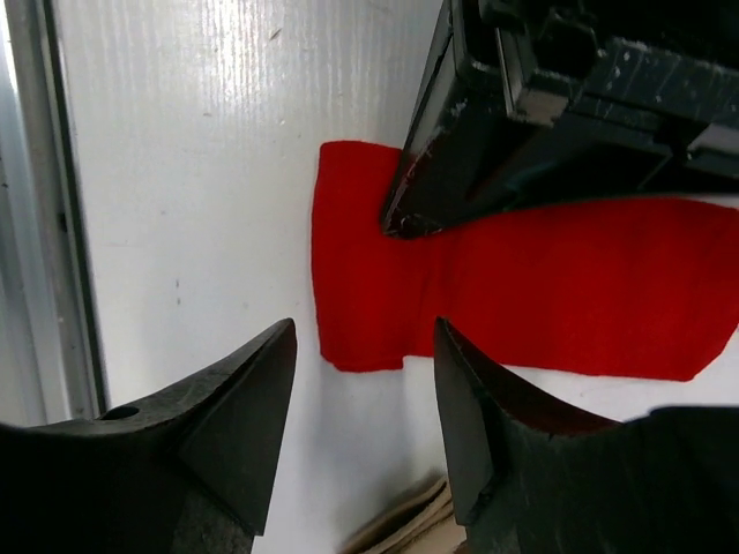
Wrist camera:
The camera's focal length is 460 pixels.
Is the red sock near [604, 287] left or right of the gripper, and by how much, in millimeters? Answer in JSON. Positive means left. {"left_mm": -98}
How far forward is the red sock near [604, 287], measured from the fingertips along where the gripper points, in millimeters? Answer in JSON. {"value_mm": 35}
